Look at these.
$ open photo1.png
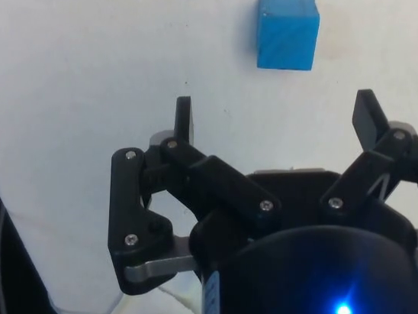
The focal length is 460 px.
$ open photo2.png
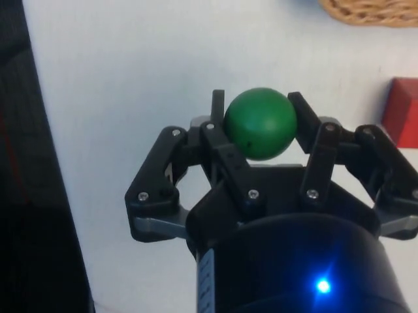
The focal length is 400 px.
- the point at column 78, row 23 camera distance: 14.4 inches.
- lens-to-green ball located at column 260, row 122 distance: 7.6 inches.
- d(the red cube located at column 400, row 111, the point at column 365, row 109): 1.6 inches.
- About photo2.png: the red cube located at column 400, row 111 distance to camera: 14.0 inches.
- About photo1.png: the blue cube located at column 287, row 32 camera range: 15.4 inches.
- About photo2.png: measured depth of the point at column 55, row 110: 16.5 inches.
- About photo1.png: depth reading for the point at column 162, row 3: 17.3 inches.
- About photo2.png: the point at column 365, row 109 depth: 15.4 inches.
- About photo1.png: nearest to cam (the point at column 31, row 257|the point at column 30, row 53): The point at column 30, row 53.
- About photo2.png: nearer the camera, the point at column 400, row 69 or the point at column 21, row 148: The point at column 400, row 69.
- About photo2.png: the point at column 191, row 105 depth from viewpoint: 15.8 inches.
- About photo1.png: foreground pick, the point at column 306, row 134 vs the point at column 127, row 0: The point at column 127, row 0.
